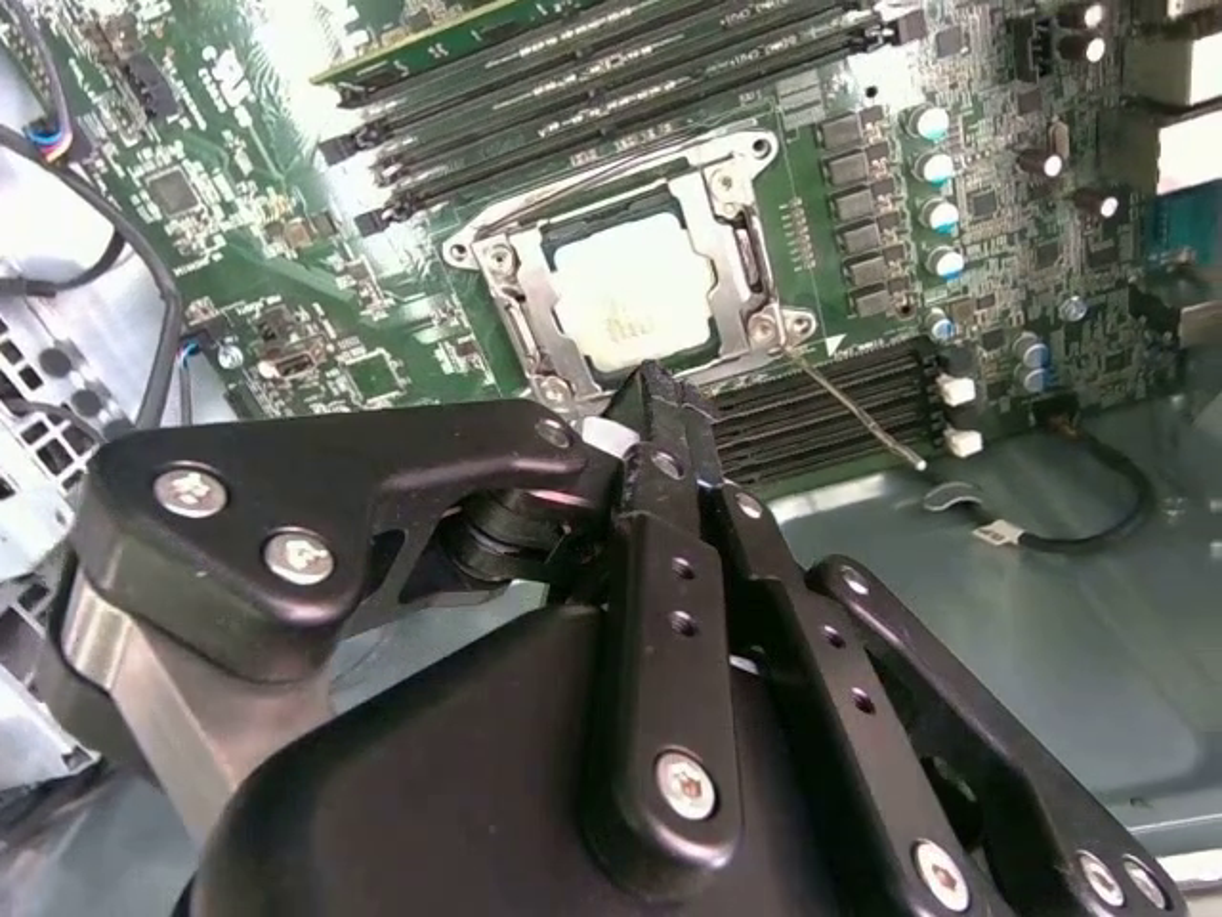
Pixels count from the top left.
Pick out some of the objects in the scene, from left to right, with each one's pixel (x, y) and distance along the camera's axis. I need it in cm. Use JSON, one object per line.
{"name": "black cable", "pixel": [27, 31], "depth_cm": 20.3}
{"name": "black cable", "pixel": [115, 247], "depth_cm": 23.6}
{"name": "green motherboard", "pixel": [304, 172], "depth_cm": 22.0}
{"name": "green RAM module", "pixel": [398, 65], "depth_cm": 18.8}
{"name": "black cable", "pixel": [1144, 505], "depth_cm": 21.0}

